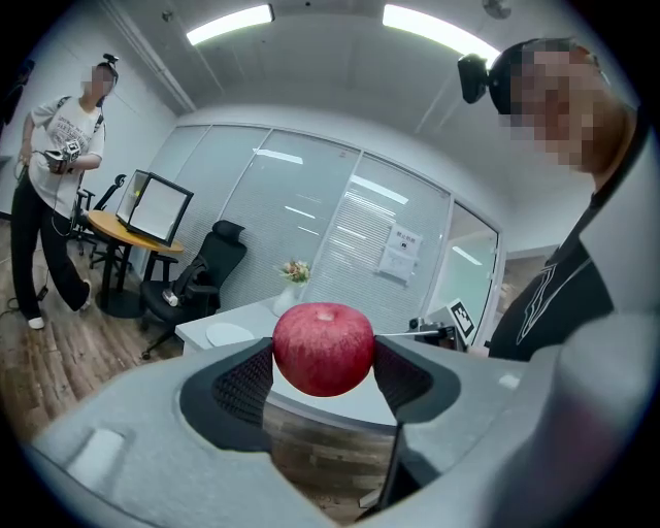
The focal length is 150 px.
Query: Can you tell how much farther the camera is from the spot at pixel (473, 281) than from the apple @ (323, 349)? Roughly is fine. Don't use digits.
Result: One hundred thirty-five centimetres
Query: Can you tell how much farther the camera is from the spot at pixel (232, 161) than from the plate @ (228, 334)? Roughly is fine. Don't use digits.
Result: One hundred five centimetres
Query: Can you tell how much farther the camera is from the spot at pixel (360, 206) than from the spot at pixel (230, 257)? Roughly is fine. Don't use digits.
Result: Twenty-one centimetres
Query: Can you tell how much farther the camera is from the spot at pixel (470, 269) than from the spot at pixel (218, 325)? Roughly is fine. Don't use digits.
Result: One hundred centimetres
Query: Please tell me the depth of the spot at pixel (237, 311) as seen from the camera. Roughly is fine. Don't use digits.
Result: Sixty-two centimetres
